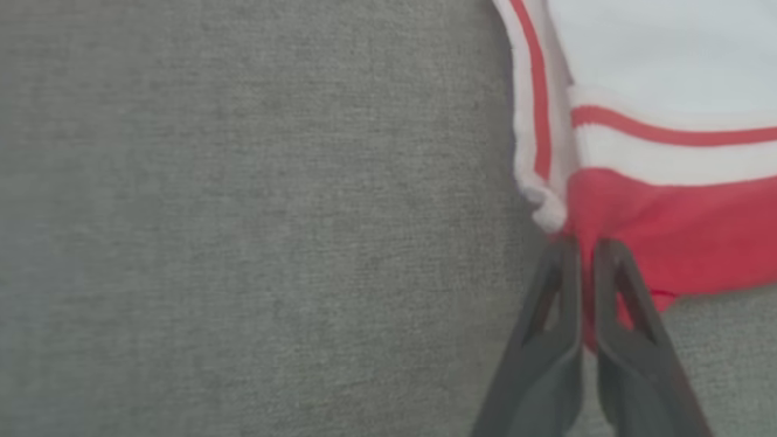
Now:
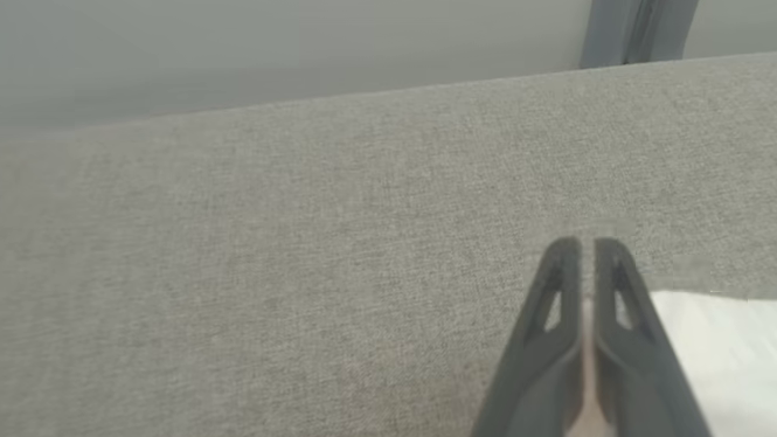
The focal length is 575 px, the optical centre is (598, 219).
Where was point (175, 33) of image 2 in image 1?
out of view
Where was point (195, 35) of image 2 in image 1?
out of view
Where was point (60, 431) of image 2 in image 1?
out of view
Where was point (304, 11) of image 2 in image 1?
out of view
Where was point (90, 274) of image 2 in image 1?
out of view
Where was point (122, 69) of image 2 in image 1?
out of view
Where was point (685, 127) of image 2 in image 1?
out of view
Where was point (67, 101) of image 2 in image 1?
out of view
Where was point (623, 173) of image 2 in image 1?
out of view
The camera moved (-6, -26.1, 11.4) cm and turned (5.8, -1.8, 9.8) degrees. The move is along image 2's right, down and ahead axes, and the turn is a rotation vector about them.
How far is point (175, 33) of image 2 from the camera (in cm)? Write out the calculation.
Same point in image 1: out of view, so can't triangulate
Depth by eye ≈ 43.1 cm
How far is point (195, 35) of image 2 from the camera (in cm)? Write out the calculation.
Same point in image 1: out of view, so can't triangulate
Depth by eye ≈ 43.7 cm
